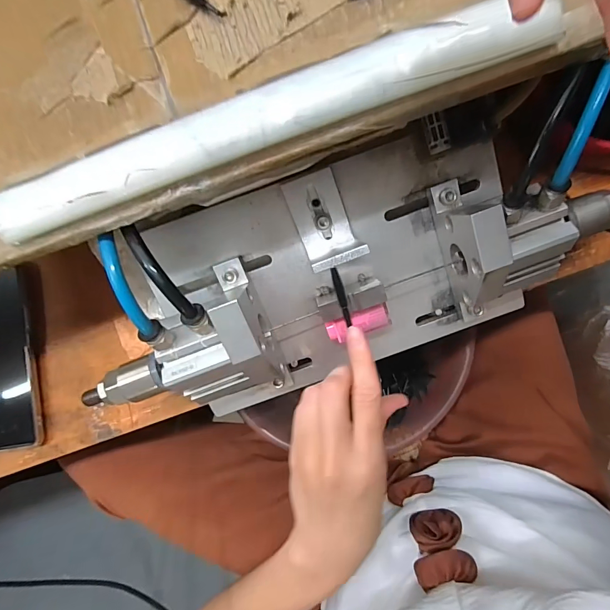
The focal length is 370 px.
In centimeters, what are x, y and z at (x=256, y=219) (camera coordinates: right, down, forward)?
(-3.4, -6.2, 27.8)

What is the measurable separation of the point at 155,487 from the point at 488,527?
1.164ft

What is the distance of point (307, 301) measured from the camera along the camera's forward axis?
0.293 metres

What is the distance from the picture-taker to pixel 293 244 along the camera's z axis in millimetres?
280

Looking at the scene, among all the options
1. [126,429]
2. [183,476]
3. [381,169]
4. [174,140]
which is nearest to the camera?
[174,140]

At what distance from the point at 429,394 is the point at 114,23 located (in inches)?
19.64

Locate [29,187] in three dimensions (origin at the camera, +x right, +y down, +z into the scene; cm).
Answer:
(-13.5, -5.8, 19.8)

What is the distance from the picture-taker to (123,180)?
0.190m

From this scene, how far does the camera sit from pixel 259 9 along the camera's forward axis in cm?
19.8

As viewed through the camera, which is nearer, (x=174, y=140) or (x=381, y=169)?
(x=174, y=140)

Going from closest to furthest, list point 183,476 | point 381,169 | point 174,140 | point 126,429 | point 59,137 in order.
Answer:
point 174,140 < point 59,137 < point 381,169 < point 126,429 < point 183,476

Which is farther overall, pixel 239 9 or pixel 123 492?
pixel 123 492

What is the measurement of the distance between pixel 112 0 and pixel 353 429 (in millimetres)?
266

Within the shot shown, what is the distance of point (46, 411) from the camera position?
1.162ft

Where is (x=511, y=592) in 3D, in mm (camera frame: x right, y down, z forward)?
(136, 189, 224)

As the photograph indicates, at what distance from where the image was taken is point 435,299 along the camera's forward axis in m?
0.293

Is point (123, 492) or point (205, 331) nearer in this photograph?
point (205, 331)

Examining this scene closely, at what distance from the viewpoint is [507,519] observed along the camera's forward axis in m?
0.315

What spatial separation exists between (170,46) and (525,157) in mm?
274

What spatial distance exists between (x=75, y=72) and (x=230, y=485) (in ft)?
1.341

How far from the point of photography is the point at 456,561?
27.3 cm

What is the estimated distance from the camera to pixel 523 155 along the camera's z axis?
30.2 cm

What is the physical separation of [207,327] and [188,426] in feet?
0.791
